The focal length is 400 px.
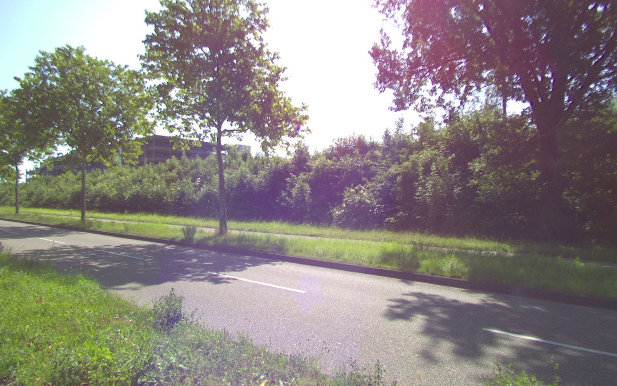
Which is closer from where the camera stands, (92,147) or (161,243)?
(161,243)

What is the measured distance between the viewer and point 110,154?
1036 inches

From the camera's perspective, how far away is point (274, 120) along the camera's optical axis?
1594cm

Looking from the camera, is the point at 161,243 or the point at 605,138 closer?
the point at 605,138

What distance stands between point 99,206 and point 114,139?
27.9 metres

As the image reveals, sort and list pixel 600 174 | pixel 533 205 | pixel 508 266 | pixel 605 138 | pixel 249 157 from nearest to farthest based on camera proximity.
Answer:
pixel 508 266
pixel 605 138
pixel 600 174
pixel 533 205
pixel 249 157

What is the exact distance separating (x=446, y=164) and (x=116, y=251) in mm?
18004

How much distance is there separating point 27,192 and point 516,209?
78.4 metres

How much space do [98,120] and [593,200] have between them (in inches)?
1029

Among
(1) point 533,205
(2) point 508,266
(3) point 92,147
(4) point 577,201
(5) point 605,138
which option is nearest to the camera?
(2) point 508,266

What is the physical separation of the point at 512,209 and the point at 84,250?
63.6 ft

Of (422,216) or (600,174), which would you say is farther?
(422,216)

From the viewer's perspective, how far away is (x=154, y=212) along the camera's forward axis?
3947cm

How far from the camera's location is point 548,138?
18416 mm

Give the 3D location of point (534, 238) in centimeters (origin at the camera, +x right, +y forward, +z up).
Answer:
(1017, 1863, -201)

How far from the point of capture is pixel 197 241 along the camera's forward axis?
1469cm

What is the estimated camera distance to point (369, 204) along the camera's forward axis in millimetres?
23825

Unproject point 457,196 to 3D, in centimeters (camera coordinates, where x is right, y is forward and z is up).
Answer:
(794, 2184, -18)

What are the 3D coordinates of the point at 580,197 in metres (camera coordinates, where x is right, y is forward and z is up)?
(11.05, 16.95, -0.16)

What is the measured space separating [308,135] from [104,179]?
48795 millimetres

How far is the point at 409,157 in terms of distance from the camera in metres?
25.5

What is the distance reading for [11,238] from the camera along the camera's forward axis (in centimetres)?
1665

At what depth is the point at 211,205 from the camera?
33707 millimetres
